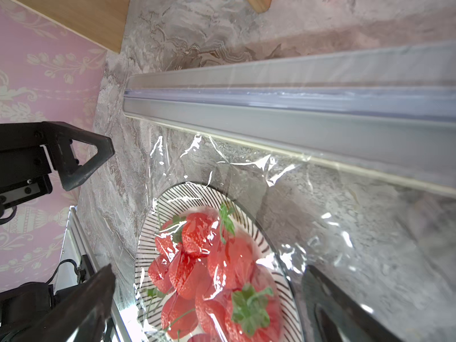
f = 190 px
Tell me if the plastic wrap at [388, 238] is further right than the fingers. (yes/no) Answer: Yes
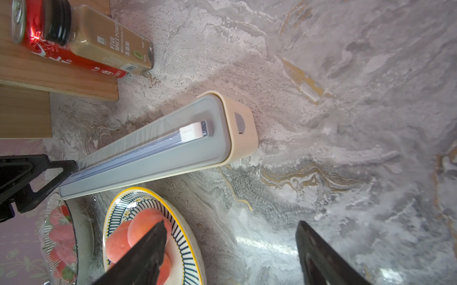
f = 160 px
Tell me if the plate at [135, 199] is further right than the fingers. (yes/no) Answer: No
